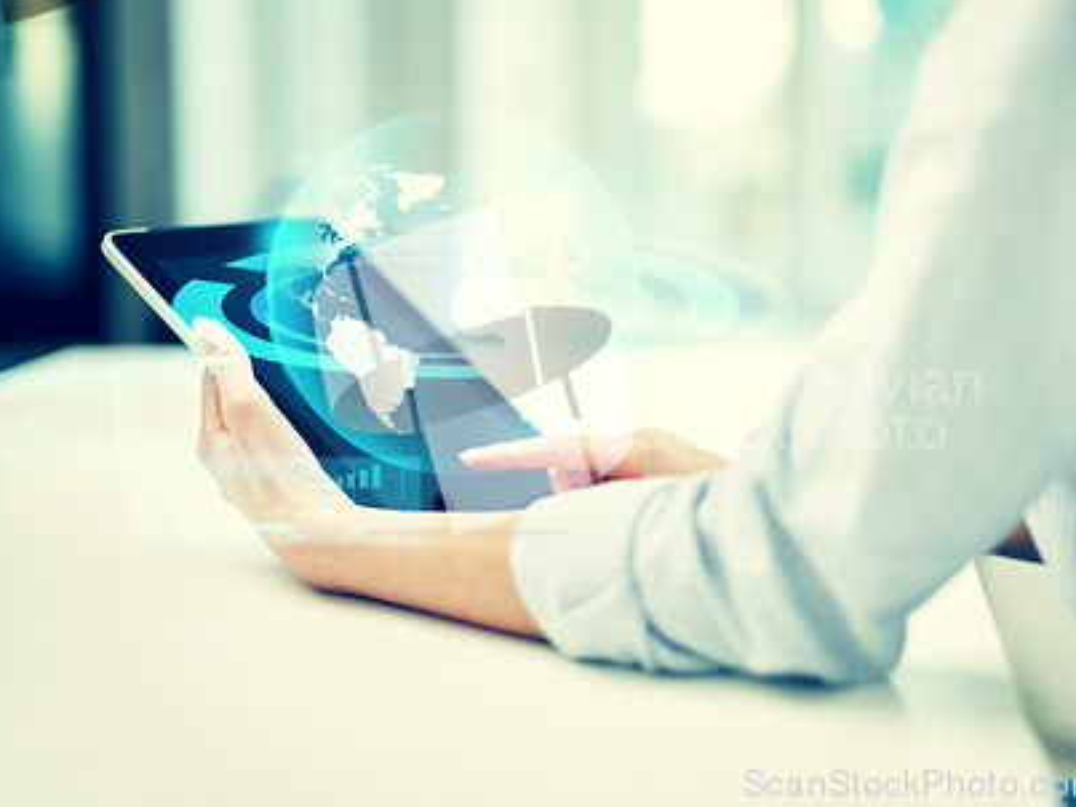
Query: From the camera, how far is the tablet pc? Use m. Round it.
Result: 0.49
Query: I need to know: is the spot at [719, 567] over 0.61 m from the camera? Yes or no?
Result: No.
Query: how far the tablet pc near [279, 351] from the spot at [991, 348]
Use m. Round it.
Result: 0.35
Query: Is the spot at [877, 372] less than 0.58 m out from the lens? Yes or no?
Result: Yes.
